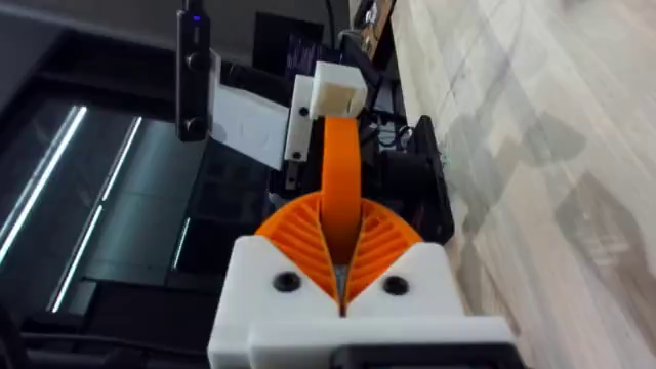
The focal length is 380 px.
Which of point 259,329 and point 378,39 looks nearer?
point 259,329

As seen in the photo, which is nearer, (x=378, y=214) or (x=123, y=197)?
(x=378, y=214)

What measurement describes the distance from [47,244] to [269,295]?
3577 millimetres

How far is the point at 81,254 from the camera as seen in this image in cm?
303.1

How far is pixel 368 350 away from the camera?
104 mm

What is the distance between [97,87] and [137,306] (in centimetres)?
227.1

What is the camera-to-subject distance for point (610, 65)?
0.244 m

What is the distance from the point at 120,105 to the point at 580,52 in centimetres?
361.9

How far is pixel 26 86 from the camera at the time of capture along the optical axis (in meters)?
2.900

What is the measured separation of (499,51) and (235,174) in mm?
3581

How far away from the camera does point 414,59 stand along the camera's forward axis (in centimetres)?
63.9

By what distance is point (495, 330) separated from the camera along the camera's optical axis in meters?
0.109

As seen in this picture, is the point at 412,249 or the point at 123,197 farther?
the point at 123,197

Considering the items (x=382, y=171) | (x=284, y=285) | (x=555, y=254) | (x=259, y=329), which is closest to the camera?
(x=259, y=329)

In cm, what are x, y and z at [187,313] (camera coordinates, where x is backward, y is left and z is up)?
(-161.7, 62.7, -58.0)

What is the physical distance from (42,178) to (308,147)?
351.0cm

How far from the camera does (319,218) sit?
0.580 feet

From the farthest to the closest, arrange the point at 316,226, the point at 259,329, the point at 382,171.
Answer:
1. the point at 382,171
2. the point at 316,226
3. the point at 259,329

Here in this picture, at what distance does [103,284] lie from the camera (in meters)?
1.575

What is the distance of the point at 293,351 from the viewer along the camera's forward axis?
10.4cm

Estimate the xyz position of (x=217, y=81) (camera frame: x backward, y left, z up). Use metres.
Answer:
(-0.358, 0.110, 0.093)

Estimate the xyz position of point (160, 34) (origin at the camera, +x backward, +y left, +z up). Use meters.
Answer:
(-3.323, 1.525, 1.282)

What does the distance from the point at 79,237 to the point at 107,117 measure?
3.844 feet
